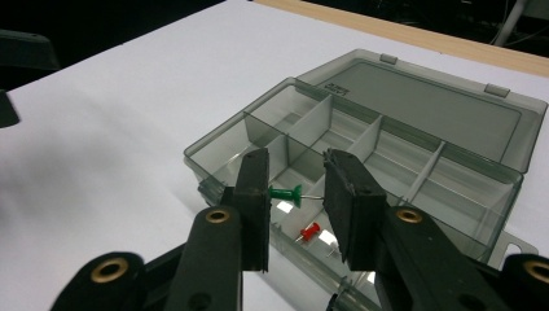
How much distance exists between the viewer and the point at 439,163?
222mm

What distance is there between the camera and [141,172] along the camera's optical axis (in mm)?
260

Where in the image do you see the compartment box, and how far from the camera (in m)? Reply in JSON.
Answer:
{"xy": [414, 161], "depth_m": 0.242}

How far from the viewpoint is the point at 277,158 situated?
228mm

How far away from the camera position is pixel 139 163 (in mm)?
268

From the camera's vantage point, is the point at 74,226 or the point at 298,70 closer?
the point at 74,226

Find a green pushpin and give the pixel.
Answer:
[286, 193]

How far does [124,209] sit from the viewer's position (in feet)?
0.767

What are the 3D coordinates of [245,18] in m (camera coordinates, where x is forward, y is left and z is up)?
(0.479, 0.049, 0.232)

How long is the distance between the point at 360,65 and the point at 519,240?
0.813 ft

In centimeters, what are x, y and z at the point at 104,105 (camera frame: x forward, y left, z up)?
(33.9, 20.6, 6.0)

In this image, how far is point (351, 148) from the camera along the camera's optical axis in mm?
205

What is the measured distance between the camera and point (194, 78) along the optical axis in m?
0.363

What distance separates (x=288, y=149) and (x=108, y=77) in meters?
0.302

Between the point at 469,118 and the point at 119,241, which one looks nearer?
the point at 119,241

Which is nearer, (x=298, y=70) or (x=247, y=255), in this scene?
(x=247, y=255)

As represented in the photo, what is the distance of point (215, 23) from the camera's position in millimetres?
474

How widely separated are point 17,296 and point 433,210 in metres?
0.300

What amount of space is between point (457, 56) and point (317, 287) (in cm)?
36.1

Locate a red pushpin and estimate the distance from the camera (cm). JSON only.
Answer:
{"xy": [311, 231], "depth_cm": 19.8}
